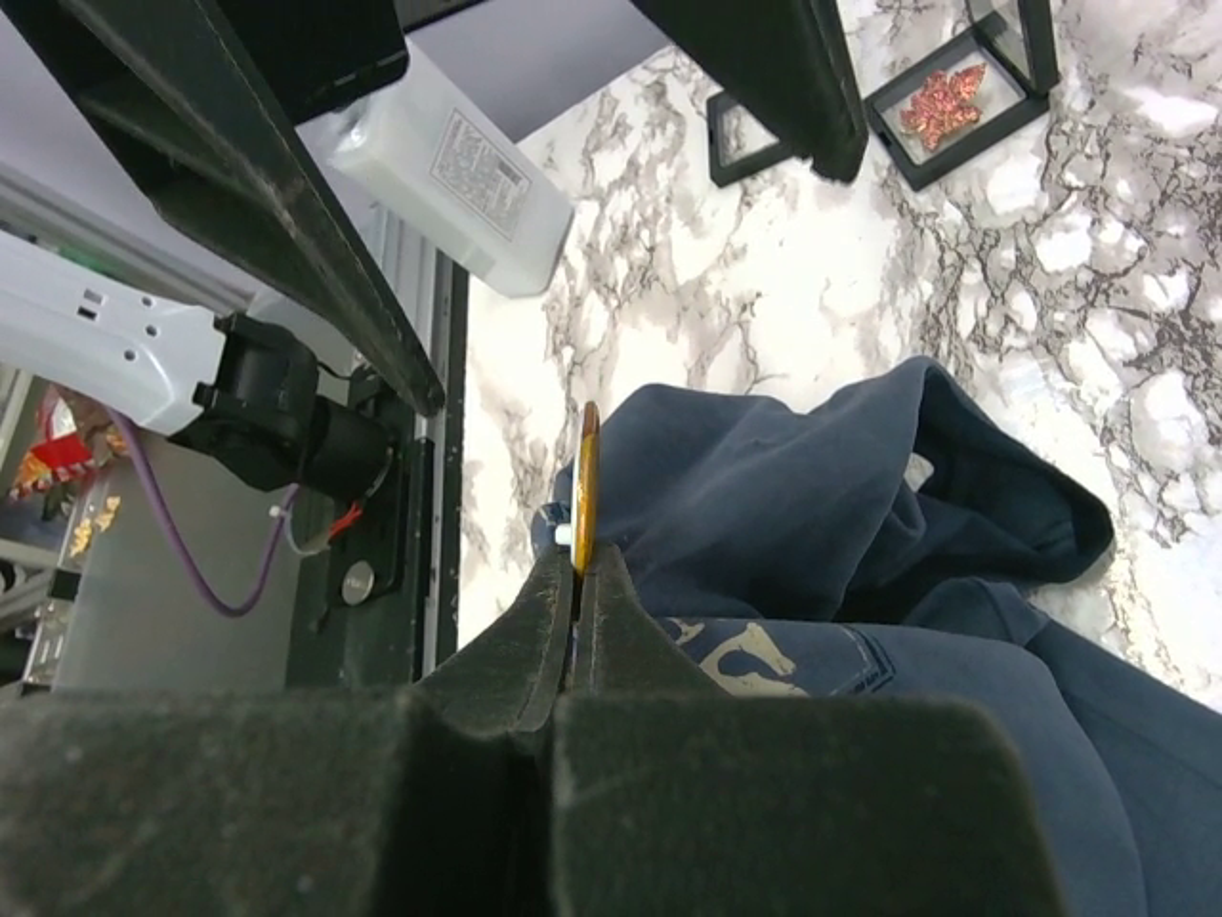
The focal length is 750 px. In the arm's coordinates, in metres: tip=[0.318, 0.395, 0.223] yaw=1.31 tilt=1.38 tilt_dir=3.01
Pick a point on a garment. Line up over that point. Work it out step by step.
Garment: pixel (799, 572)
Spot straight below the gripper: (702, 619)
Error right in the picture ~ 0.020 m
Error up in the picture ~ 0.014 m
Picture right, in the arm's axes = (cos(yaw), sin(yaw)) = (cos(1.31), sin(1.31)) = (0.258, 0.966)
Picture up, in the arm's axes = (-sin(yaw), cos(yaw)) = (-0.966, 0.258)
Move = error right * picture right + error up * picture up = 0.020 * (0.258, 0.966) + 0.014 * (-0.966, 0.258) = (-0.008, 0.023) m
Target = tip + move = (0.318, 0.395) + (-0.008, 0.023) = (0.310, 0.418) m
Distance to move = sqrt((-0.008)**2 + 0.023**2) = 0.024 m
Lined up before moving (within 0.02 m)? 0.024 >= 0.02, so no
